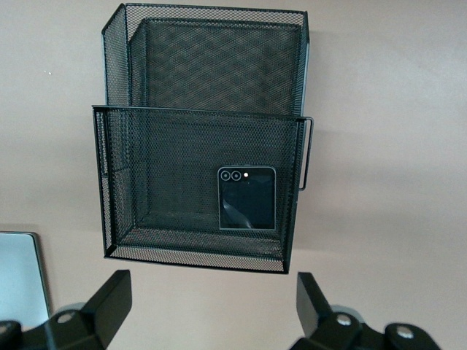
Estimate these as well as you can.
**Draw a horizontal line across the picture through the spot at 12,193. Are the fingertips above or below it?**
In the picture, the fingertips are below the spot at 12,193.

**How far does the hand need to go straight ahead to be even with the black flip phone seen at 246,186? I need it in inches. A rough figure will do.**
Still 7 inches.

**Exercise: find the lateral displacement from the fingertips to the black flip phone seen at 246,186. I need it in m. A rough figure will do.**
0.03 metres right.

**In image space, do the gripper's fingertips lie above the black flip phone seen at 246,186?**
No.

